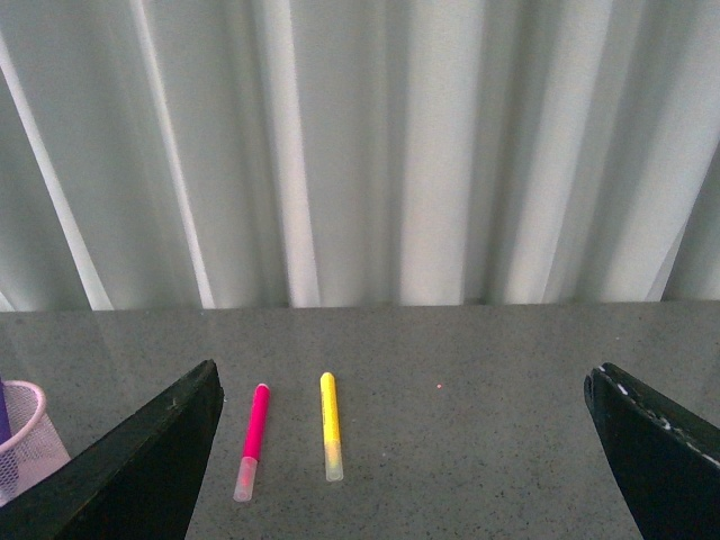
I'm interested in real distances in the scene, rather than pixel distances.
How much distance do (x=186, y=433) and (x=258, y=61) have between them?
20.78 inches

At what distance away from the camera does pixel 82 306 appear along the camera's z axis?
2.284ft

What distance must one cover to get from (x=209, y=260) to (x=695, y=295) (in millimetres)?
714

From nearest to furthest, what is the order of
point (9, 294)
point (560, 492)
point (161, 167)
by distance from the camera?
point (560, 492)
point (161, 167)
point (9, 294)

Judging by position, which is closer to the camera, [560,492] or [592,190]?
[560,492]

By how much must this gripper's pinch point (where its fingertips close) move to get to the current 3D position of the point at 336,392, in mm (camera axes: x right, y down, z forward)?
(-34, 108, 400)

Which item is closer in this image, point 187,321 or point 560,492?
point 560,492

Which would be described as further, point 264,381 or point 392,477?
point 264,381

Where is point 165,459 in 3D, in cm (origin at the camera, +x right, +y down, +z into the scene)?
(-3.4, 3.2, 7.7)

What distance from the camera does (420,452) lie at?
0.426m

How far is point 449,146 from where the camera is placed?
53.3 centimetres

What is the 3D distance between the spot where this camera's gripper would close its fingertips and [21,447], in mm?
348

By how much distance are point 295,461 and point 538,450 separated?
0.761 feet

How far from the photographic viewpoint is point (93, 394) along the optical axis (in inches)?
19.92

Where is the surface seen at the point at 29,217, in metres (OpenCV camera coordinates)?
(-0.463, -0.081, 0.620)

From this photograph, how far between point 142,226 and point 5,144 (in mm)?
185

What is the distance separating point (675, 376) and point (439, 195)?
1.144 feet

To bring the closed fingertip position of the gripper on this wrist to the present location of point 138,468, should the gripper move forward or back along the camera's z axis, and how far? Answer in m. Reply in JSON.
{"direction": "back", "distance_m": 0.031}

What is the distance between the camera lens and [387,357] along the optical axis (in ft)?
1.812

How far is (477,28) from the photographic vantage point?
18.20 inches

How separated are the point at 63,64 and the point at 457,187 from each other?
473 mm

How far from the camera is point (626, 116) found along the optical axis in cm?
56.3

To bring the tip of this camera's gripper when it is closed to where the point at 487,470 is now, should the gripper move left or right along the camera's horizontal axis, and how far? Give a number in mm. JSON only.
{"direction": "right", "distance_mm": 108}

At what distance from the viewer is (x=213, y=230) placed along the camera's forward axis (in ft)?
1.955

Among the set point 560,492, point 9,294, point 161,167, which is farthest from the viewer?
point 9,294

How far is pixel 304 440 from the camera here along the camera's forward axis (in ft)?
1.451

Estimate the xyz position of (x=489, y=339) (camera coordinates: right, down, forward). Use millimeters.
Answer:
(167, 82, 579)
